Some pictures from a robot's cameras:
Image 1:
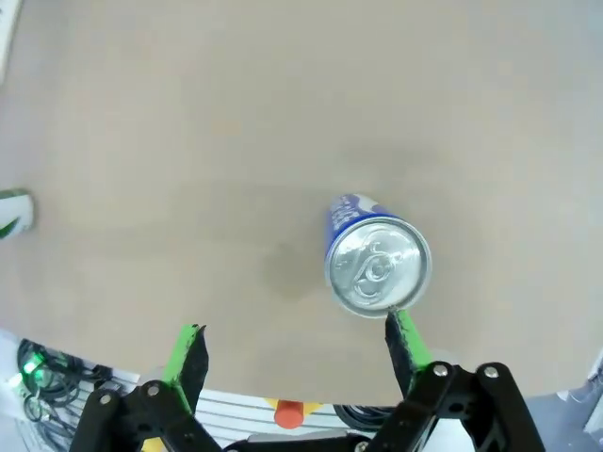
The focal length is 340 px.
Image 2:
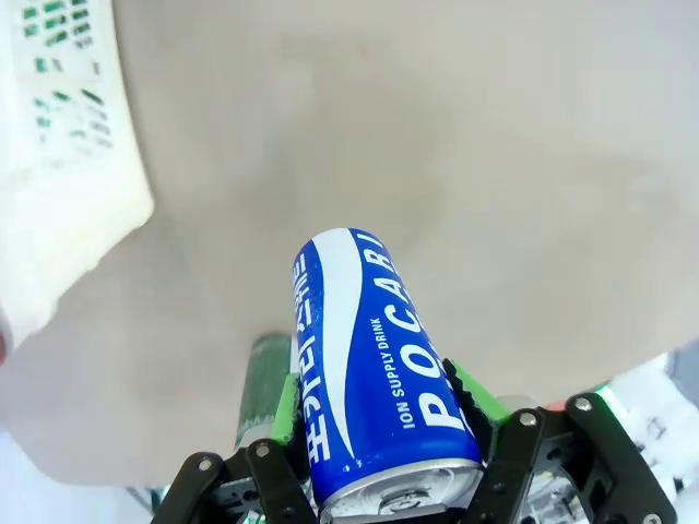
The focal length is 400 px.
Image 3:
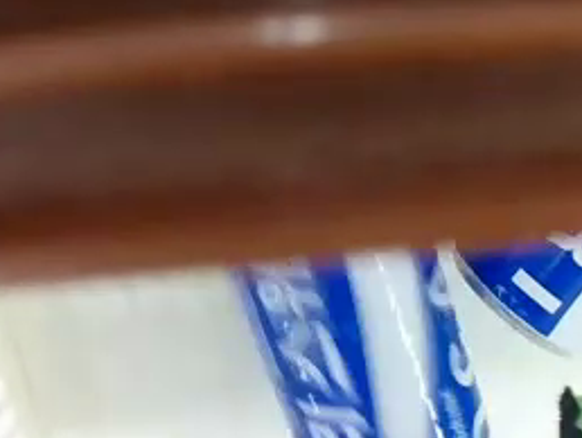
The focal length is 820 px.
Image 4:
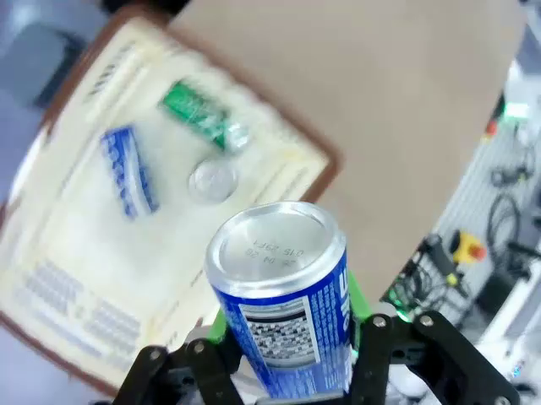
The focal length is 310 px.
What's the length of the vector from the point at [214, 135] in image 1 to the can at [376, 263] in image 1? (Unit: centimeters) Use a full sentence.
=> The actual distance between the point at [214, 135] in image 1 and the can at [376, 263] in image 1 is close to 19.4 centimetres.
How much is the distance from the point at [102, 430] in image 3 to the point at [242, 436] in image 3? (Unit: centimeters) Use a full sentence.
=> Measured point to point, the point at [102, 430] in image 3 and the point at [242, 436] in image 3 are 5.0 centimetres apart.
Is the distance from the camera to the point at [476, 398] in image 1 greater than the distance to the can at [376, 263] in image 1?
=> no
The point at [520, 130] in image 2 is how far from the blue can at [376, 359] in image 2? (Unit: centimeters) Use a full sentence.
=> The real-world distance between the blue can at [376, 359] in image 2 and the point at [520, 130] in image 2 is approximately 26.2 centimetres.
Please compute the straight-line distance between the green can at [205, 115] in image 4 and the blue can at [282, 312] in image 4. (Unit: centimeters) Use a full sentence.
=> From the green can at [205, 115] in image 4 to the blue can at [282, 312] in image 4 it is 34.2 centimetres.
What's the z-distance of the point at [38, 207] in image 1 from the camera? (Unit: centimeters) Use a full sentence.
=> The range from the camera to the point at [38, 207] in image 1 is 30.7 centimetres.
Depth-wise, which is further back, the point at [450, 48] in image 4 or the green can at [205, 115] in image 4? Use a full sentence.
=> For the point at [450, 48] in image 4 versus the green can at [205, 115] in image 4, the deeper object is the point at [450, 48] in image 4.
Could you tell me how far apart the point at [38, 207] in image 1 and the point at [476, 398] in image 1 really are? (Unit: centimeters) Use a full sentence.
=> A string stretched from the point at [38, 207] in image 1 to the point at [476, 398] in image 1 would measure 42.6 centimetres.
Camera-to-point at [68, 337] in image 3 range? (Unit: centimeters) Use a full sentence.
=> From the lens, the point at [68, 337] in image 3 is about 26.2 centimetres away.
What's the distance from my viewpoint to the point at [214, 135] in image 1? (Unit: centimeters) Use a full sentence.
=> The picture puts the point at [214, 135] in image 1 at a depth of 28.4 centimetres.
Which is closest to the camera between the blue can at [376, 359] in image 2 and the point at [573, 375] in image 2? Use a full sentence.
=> Of the blue can at [376, 359] in image 2 and the point at [573, 375] in image 2, the lower depth value goes to the blue can at [376, 359] in image 2.
